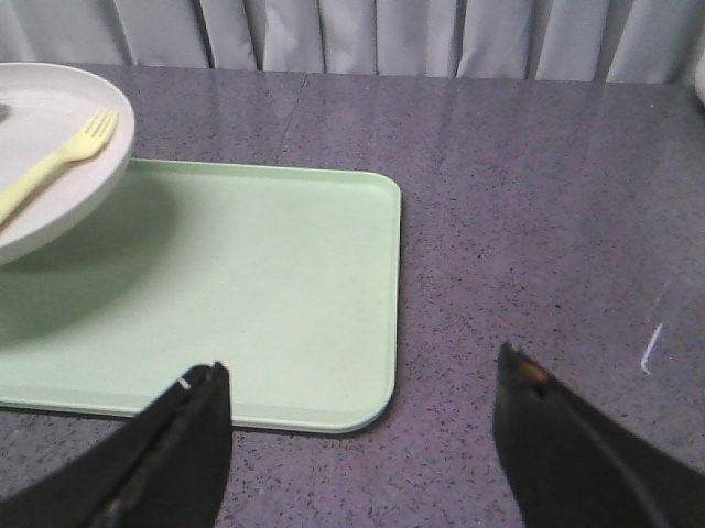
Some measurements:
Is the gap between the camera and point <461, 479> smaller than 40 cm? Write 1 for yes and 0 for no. 1
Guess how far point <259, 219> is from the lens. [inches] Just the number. 17.9
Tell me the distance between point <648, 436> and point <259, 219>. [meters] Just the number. 0.313
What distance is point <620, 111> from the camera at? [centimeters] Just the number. 61.8
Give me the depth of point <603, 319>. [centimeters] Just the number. 37.2
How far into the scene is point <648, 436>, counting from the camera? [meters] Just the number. 0.304
